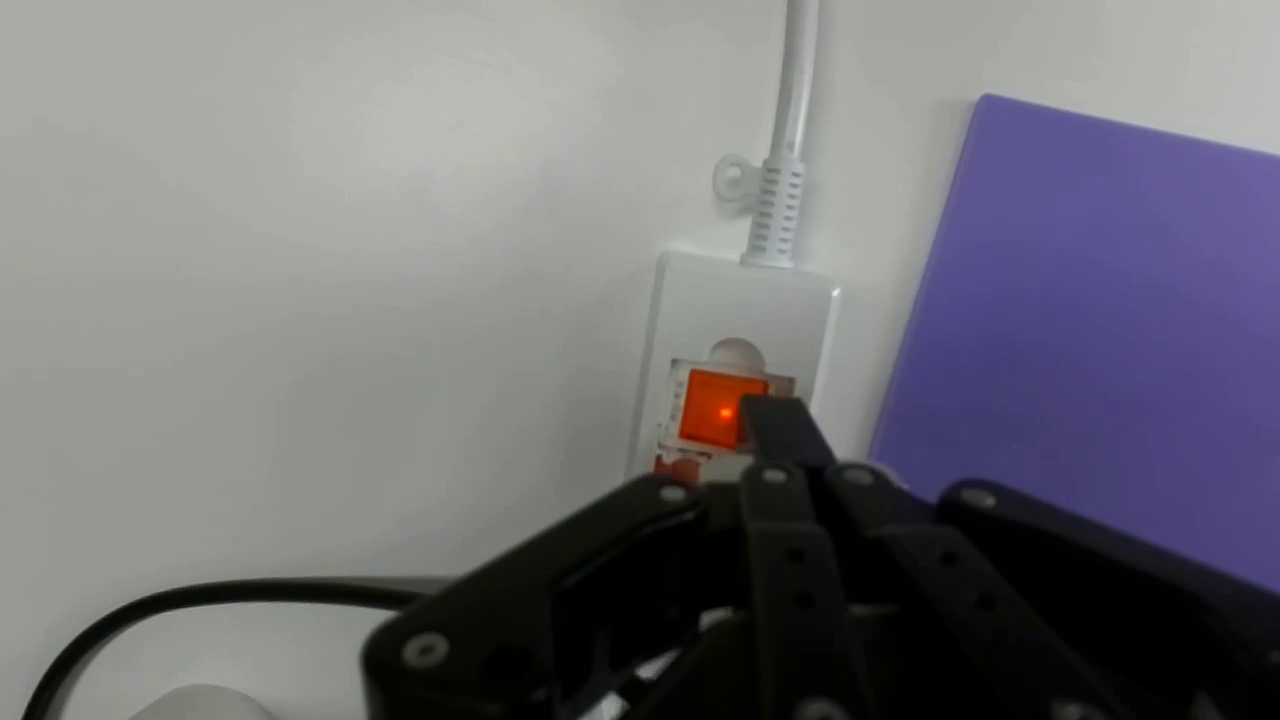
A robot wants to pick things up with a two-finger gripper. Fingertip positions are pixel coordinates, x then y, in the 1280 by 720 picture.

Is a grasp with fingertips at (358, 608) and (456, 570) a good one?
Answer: No

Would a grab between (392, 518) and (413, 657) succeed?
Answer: Yes

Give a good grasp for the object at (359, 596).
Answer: [[322, 550], [331, 627]]

